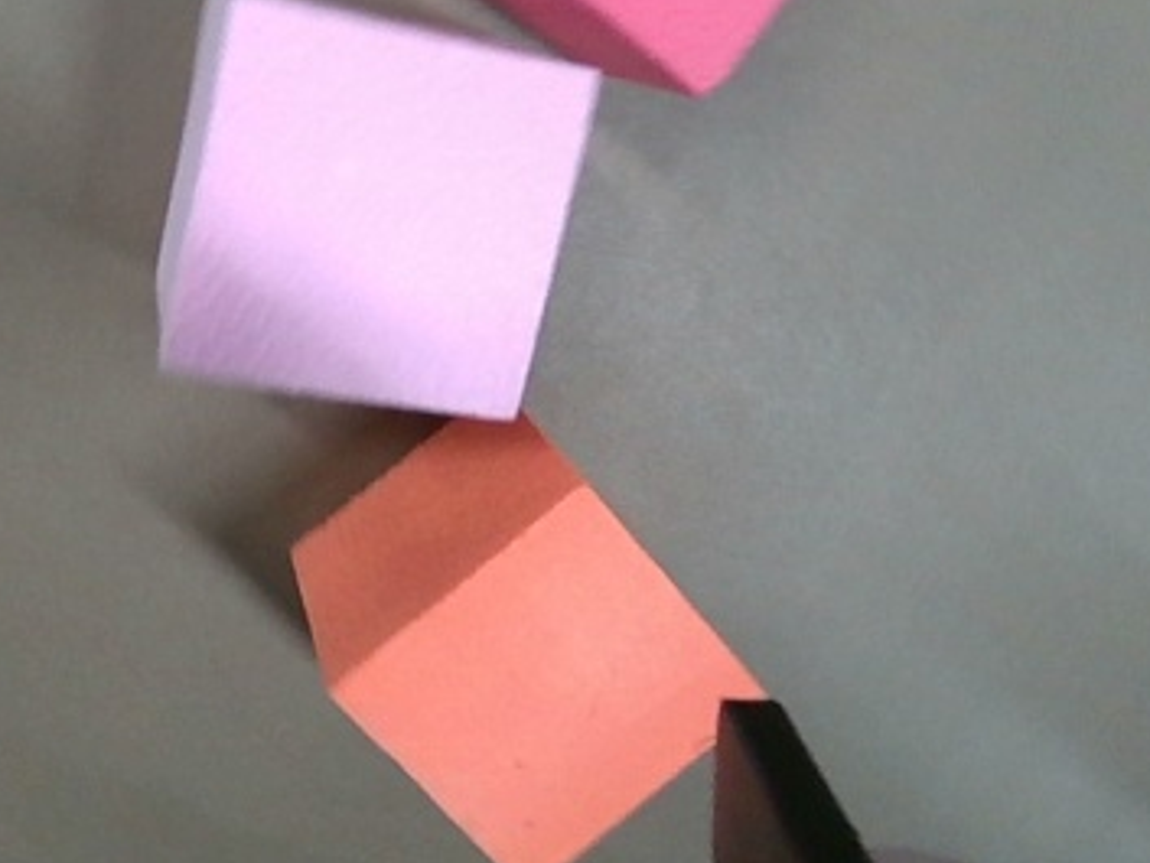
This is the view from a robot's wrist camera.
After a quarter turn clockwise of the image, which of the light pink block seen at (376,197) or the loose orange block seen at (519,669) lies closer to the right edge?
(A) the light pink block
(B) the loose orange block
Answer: A
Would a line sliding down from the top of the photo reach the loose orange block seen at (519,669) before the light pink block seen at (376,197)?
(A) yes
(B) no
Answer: B
